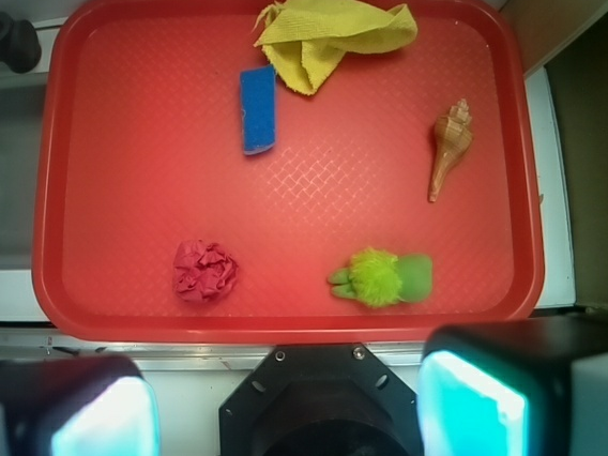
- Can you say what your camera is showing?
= A red tray holds a yellow cloth, a blue block, a seashell, a crumpled piece of pinkish-red paper and a fuzzy green object.
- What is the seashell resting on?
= The red tray
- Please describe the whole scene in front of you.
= A red tray with rounded corners and a textured surface is seen from above, with a few small items spread out on it. A yellow cloth, a blue block and a spiral seashell are toward the far side, while crumpled pinkish-red paper and a fuzzy green object are nearer. Dark gripper parts with bright bluish glowing areas show along the bottom of the view.
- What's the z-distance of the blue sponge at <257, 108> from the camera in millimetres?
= 279
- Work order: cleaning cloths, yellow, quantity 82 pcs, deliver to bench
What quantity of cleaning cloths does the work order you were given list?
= 82 pcs
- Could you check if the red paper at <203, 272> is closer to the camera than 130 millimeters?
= nope
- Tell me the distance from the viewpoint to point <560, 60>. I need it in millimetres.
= 315
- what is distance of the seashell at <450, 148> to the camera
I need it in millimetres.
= 287
